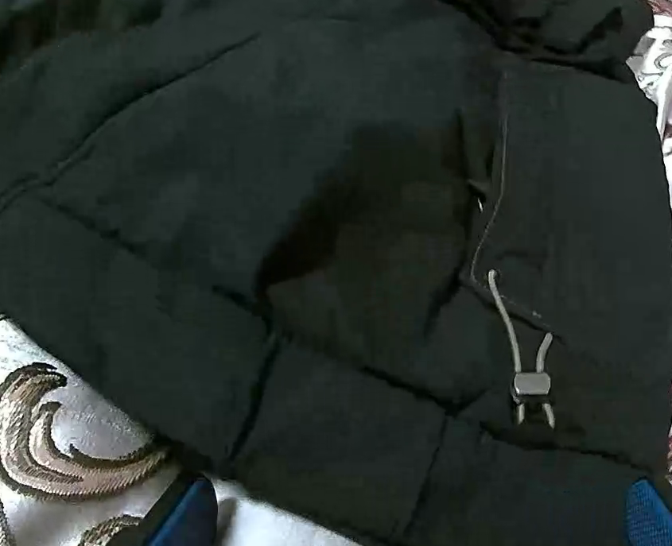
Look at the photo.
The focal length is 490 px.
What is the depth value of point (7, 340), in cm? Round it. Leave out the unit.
12
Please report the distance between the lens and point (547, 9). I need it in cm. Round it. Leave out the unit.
37
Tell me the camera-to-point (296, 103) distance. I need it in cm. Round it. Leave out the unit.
19
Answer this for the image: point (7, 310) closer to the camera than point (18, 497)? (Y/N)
N
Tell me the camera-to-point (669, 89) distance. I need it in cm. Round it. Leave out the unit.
36
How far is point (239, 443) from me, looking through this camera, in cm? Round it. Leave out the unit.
11
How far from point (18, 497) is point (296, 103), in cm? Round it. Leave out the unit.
17
